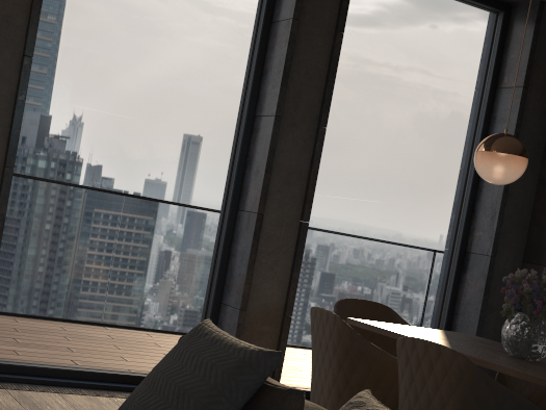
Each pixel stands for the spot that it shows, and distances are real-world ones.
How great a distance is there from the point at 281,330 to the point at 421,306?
4.48ft

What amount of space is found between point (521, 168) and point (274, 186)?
5.84 ft

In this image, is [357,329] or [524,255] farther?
[524,255]

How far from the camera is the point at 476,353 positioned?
391 centimetres

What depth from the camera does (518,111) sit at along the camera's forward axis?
21.7 feet

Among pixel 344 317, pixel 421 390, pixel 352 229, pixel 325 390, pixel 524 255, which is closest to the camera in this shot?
pixel 421 390

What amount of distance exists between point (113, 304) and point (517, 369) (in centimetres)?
271

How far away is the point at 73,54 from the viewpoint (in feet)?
17.3

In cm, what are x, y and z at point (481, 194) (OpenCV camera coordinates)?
(148, -7, 679)

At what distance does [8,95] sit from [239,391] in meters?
2.75

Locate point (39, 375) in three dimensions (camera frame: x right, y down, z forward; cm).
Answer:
(-137, 100, 525)

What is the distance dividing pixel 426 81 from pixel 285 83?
1361 mm

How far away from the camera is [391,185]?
21.3 ft

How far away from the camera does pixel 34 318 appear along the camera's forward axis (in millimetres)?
5255

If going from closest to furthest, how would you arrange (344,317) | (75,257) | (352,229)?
1. (344,317)
2. (75,257)
3. (352,229)

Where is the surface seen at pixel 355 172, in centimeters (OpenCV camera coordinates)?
(55, -22, 633)

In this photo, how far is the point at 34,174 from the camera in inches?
205

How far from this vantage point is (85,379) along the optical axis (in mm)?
5400

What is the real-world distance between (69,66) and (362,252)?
7.89 feet

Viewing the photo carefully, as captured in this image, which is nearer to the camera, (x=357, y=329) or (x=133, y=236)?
(x=357, y=329)

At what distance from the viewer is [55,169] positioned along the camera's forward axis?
5261 mm

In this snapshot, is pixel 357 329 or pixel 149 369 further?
pixel 149 369

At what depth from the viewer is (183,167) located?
223 inches
